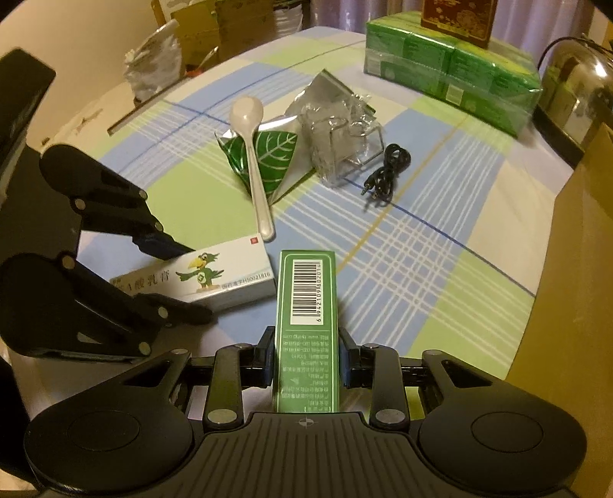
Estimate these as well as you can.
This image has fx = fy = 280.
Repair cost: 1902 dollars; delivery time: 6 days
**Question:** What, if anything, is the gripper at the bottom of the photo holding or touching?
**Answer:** It is holding a narrow green box with a barcode on it.

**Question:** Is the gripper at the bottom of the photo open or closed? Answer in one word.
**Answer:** Closed

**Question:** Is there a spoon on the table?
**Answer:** Yes, there is.

**Question:** What is the distance between the camera and pixel column 523, row 328? Answer in meters. Tell me briefly.
**Answer:** About 0.178m.

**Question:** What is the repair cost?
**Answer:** 1902 dollars

**Question:** How far from the camera would you say the green box at column 307, row 325 is? Answer in meters. Answer in a sentence.
**Answer:** The green box at column 307, row 325 sits about 0.122m away.

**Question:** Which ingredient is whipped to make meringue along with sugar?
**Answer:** Egg whites

